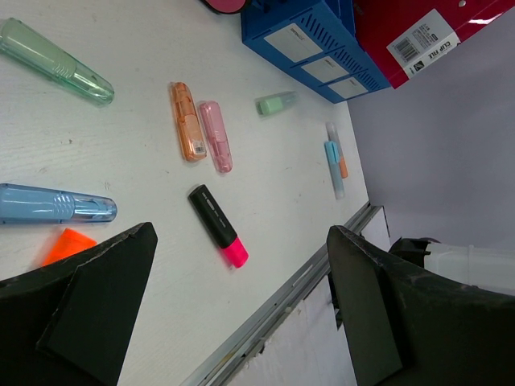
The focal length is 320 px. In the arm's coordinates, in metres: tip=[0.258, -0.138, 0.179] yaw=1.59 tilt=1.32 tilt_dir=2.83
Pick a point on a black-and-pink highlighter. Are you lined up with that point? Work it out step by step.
Black-and-pink highlighter: pixel (217, 227)
Spot straight below the gripper: (82, 251)
Gap right in the image: about 0.135 m
Gap up in the image: about 0.037 m
Image right, in the arm's axes = (cos(yaw), sin(yaw)) = (cos(1.59), sin(1.59)) = (-0.019, 1.000)
Image up, in the arm's axes = (-sin(yaw), cos(yaw)) = (-1.000, -0.019)
Move = gap right * image right + gap up * image up = 0.135 * (-0.019, 1.000) + 0.037 * (-1.000, -0.019) = (-0.040, 0.134) m
Goal = tip + move = (0.258, -0.138) + (-0.040, 0.134) = (0.218, -0.004) m
Length of the move = sqrt((-0.040)^2 + 0.134^2) = 0.140 m
Lined up (within 0.02 m)? 0.140 >= 0.02, so no
